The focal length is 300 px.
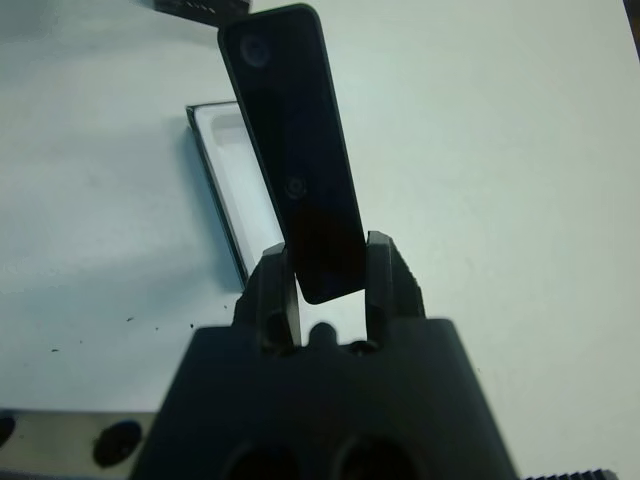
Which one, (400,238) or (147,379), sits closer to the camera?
(147,379)

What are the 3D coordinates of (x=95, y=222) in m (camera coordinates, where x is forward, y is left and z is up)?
(0.158, 0.126, 0.018)

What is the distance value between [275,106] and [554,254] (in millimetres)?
340

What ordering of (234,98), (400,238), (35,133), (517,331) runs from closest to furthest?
(35,133) → (234,98) → (400,238) → (517,331)

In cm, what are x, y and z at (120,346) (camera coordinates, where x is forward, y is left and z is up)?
(16.0, 11.4, -4.9)

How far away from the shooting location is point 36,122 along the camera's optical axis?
0.148 meters

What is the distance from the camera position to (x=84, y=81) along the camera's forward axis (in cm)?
15.7

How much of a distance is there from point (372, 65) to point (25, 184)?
23.3 centimetres

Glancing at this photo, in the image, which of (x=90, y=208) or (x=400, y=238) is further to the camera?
(x=400, y=238)

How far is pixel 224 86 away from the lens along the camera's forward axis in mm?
187

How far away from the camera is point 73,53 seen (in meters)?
0.155

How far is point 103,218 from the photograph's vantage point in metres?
0.159

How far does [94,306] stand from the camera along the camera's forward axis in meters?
0.156

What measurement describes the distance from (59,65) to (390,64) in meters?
0.216

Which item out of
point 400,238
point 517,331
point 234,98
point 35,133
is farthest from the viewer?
point 517,331

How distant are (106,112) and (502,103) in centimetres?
32.1

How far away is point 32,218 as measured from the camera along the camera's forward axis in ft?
0.481

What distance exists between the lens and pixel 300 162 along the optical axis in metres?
0.094

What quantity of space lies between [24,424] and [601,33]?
66.5cm

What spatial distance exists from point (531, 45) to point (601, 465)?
49.6 centimetres

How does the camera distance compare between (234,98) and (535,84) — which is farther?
(535,84)

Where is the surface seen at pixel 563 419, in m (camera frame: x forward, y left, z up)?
(0.316, -0.253, -0.177)

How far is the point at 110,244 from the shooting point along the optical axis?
160mm
